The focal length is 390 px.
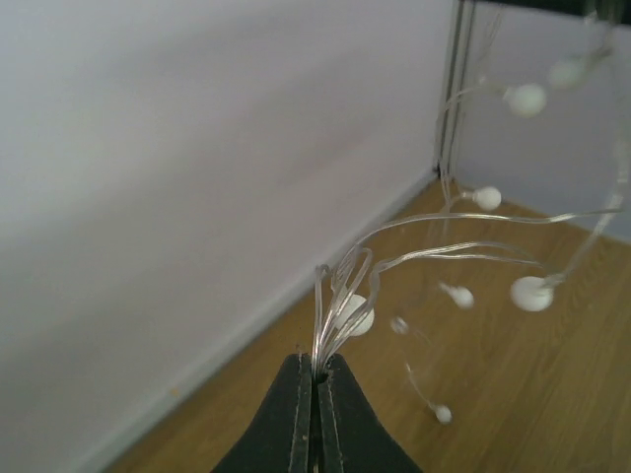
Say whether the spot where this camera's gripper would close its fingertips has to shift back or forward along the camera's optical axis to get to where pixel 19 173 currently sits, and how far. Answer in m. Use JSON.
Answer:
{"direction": "forward", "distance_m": 0.172}

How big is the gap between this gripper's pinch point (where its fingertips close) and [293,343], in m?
0.425

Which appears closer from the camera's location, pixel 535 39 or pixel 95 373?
pixel 95 373

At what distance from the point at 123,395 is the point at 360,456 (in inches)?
18.43

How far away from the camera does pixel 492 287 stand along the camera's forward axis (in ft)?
1.795

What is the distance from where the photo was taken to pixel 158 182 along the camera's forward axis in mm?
351

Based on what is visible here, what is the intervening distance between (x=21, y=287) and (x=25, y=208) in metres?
0.068

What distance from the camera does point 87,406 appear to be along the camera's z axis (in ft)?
1.326

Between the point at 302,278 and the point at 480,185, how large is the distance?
1.387 ft

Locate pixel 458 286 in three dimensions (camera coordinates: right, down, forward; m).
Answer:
(0.207, 0.065, 0.550)

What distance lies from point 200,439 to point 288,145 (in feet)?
1.138

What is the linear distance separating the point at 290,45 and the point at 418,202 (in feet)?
1.323

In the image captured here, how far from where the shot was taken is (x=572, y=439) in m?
0.391

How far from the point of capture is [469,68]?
2.136 ft

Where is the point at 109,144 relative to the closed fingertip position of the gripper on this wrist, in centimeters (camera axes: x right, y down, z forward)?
(-16.3, -11.1, 20.9)

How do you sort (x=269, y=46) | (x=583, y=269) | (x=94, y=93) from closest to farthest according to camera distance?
(x=94, y=93)
(x=269, y=46)
(x=583, y=269)

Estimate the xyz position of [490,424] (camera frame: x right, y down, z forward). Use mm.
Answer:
(189, 196, 410)

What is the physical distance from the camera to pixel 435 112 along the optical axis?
693 millimetres

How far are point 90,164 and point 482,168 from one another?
2.222ft

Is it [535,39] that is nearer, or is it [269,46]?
[269,46]

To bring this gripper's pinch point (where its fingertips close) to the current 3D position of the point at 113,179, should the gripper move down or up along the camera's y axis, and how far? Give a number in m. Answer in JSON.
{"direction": "up", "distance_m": 0.085}

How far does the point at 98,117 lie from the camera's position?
28.9 cm

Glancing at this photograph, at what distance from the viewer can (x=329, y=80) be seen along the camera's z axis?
45.5 cm

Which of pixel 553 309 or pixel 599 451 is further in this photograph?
pixel 553 309

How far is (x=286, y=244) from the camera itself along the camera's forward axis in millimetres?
541

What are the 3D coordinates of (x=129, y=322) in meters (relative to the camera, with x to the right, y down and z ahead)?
(-0.191, 0.085, 0.398)

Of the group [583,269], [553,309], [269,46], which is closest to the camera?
[269,46]
